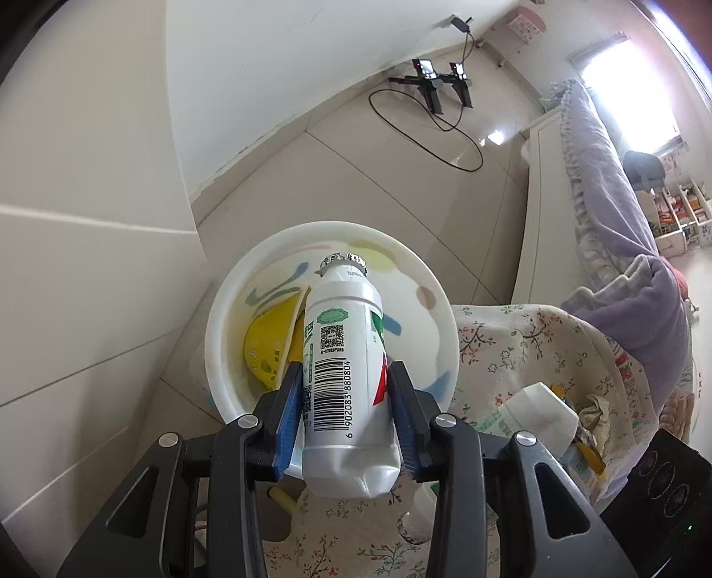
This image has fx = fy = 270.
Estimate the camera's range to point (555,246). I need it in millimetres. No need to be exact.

Approximately 606 millimeters.

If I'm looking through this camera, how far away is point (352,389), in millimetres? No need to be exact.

Approximately 102 millimeters.

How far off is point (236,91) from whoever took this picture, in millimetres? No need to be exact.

Approximately 259 millimeters.

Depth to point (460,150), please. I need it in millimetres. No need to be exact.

Approximately 811 millimeters.

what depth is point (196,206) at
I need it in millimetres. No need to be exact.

Approximately 399 millimeters.

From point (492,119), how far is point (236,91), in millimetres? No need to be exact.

Approximately 1315 millimeters.

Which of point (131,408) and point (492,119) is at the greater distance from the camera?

Point (492,119).

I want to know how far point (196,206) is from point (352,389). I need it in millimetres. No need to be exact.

Approximately 442 millimeters.

